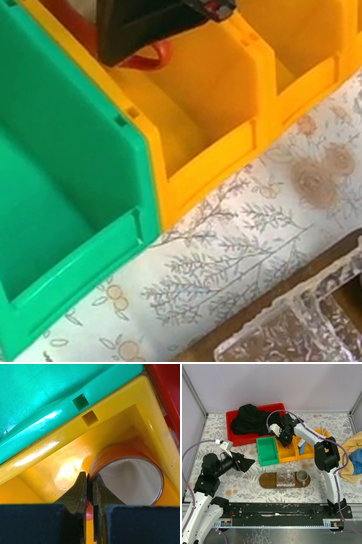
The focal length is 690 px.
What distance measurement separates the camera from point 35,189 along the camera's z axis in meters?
0.418

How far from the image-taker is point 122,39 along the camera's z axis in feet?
1.382

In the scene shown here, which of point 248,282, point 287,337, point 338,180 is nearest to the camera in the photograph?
point 287,337

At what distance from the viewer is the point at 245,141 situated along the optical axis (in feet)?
1.519

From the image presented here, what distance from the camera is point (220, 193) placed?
482 millimetres

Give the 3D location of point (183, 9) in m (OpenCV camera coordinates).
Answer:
(0.001, -0.096, 0.404)

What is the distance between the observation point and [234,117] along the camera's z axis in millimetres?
476

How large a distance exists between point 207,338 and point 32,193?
13.6 centimetres

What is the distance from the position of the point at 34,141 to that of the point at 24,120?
13 millimetres

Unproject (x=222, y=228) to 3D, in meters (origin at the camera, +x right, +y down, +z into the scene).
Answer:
(0.028, 0.033, 0.467)

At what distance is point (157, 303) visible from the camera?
41.4cm

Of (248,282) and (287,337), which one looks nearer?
(287,337)

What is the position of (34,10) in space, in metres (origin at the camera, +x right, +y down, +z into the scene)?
(-0.079, -0.091, 0.386)

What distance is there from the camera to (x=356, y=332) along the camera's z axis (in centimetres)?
42.9

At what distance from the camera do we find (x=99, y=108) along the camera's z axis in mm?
371

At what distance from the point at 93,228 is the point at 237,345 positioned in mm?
112

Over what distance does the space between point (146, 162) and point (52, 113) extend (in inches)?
2.51

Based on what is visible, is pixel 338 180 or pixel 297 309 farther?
pixel 338 180

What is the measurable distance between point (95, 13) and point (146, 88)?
9.7 cm

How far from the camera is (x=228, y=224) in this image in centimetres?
47.1

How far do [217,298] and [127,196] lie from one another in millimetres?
97

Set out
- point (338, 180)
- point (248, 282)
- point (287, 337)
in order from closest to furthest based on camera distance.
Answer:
point (287, 337) → point (248, 282) → point (338, 180)
